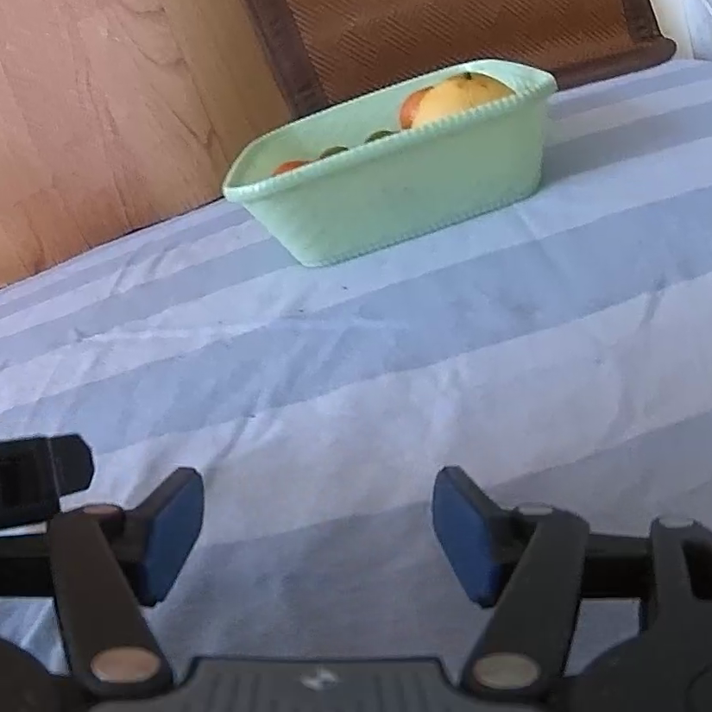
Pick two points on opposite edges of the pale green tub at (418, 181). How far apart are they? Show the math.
Real size ≈ 14.3 cm
Opposite edges: (253, 214), (545, 112)
Size in pixels = √((545 − 253)² + (214 − 112)²) = 309 px
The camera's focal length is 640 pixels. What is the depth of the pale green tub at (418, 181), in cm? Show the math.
Depth = focal length × real size / size in pixels = 640 × 14.3 / 309 = 29.6 cm
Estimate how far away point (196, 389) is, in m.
0.26
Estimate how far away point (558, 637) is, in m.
0.06
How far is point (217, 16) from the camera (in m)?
0.53
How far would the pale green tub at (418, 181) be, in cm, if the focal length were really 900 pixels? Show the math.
Depth = focal length × real size / size in pixels = 900 × 14.3 / 309 = 41.7 cm
